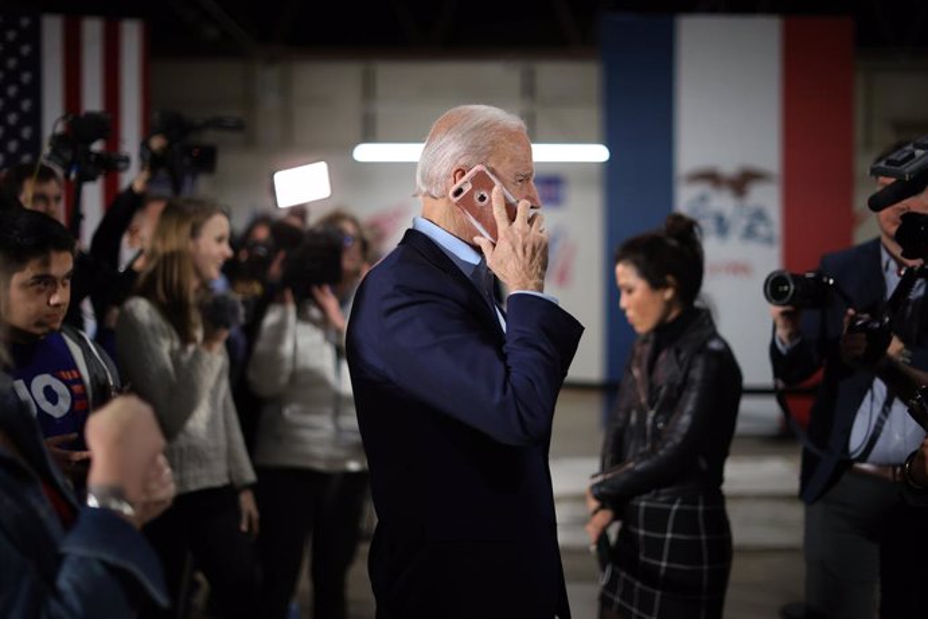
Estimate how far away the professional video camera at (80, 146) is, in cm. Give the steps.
Edge pixels: (45, 158), (129, 158)
Real size ~ 26.5 cm
Apparent size = 129 - 45 = 84 px
Focal length ~ 1080 px
Distance = focal length * real size / apparent size = 1080 * 26.5 / 84 = 340.7 cm
